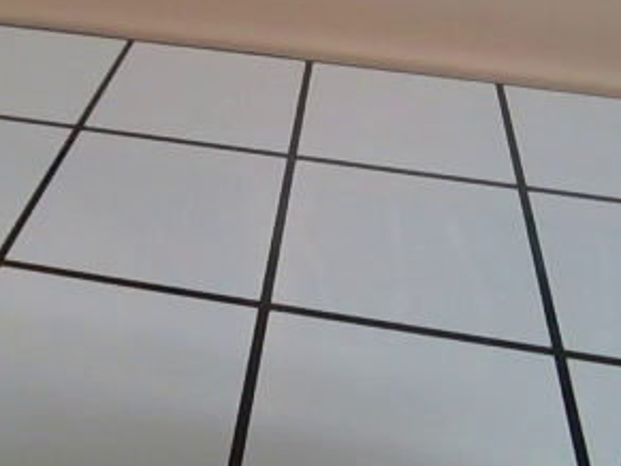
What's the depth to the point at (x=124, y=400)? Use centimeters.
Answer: 25.8 cm
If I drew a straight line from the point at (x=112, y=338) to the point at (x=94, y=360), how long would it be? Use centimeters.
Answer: 1.1 cm
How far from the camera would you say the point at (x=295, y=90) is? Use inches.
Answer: 17.0 in
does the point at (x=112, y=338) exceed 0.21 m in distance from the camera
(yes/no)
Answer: yes
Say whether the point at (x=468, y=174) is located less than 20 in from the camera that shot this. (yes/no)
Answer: yes
